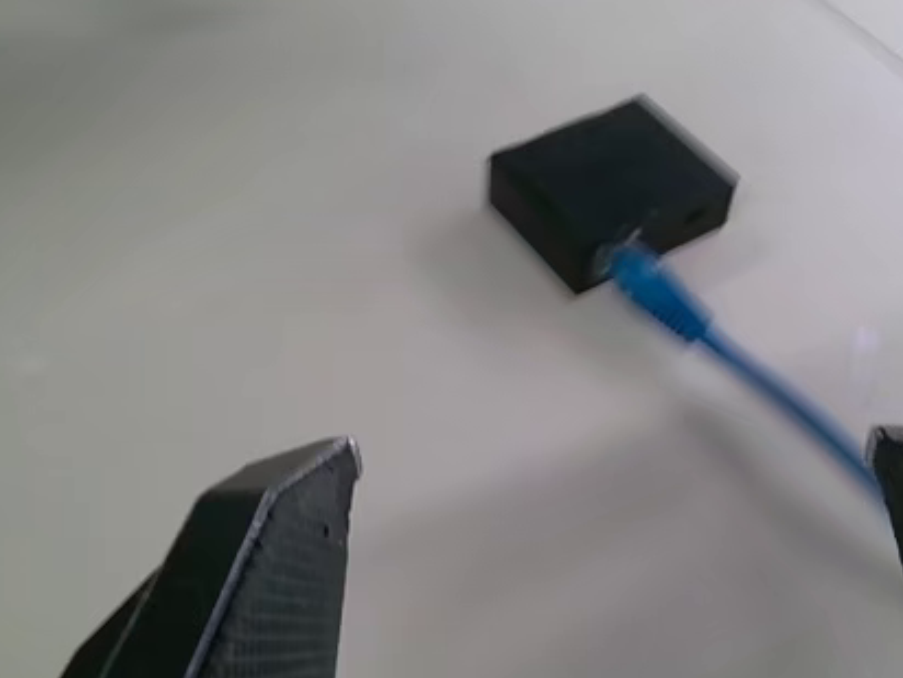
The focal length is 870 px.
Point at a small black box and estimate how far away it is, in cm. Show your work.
Pixel: (614, 174)
Edge pixels: (518, 232), (699, 147)
Apparent span = √((699 - 518)² + (232 - 147)²) = 200 px
Actual span ≈ 5.7 cm
Depth = focal length · actual span / apparent span = 870 · 5.7 / 200 = 24.8 cm
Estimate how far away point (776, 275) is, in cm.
23.7
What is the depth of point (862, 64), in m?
0.30
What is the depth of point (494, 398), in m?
0.21
